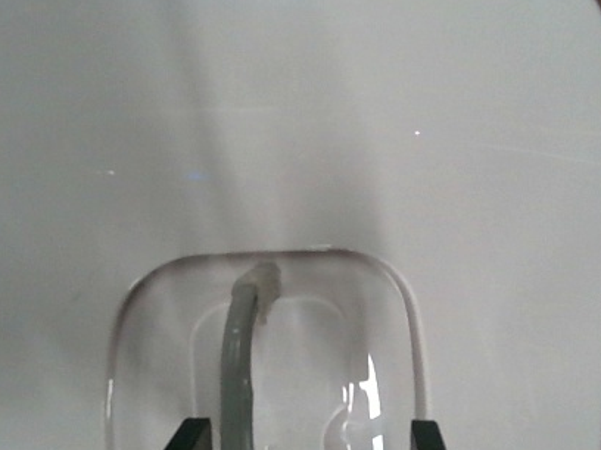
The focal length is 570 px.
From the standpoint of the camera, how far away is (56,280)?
166mm

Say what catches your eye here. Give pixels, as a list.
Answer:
- thin clear handle strip [239,438]

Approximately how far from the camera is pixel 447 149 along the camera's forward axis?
17.1cm

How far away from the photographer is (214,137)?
0.536 ft

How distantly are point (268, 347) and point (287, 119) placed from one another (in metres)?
0.07

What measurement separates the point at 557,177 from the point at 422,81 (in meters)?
0.05

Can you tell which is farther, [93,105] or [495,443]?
[495,443]

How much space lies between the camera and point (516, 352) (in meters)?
0.18

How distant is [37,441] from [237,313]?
0.237 feet

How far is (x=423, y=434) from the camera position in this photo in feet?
0.47

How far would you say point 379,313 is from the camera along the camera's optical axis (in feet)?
0.58

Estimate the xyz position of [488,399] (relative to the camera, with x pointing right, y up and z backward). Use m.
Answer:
(0.063, -0.059, -0.185)

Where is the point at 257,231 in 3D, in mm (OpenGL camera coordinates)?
(-12, -2, -168)

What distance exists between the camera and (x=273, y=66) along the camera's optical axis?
0.16 meters

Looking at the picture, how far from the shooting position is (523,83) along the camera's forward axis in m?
0.17

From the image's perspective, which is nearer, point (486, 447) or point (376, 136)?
point (376, 136)

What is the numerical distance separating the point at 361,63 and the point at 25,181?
9.8 centimetres

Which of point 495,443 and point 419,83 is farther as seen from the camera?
point 495,443
